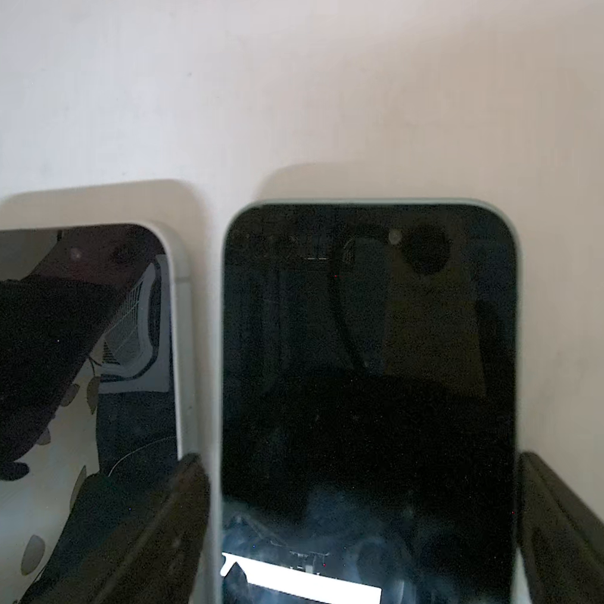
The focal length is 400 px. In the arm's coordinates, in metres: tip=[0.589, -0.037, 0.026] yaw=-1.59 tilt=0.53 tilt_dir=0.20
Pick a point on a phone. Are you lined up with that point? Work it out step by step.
Phone: at (367, 479)
Spot straight below the gripper: (356, 473)
Gap right in the image ≈ 0.002 m
Gap up in the image ≈ -0.001 m
Image right, in the arm's axes = (cos(yaw), sin(yaw)) = (cos(-1.59), sin(-1.59)) = (-0.019, -1.000)
Image up, in the arm's axes = (-sin(yaw), cos(yaw)) = (1.000, -0.019)
Move = gap right × image right + gap up × image up = 0.002 × (-0.019, -1.000) + (-0.001) × (1.000, -0.019) = (-0.001, -0.002) m
Target = tip + move = (0.589, -0.037) + (-0.001, -0.002) = (0.588, -0.039) m
Length of the move = √((-0.001)² + (-0.002)²) = 0.002 m
Lined up (within 0.02 m)? 0.002 < 0.02, so yes
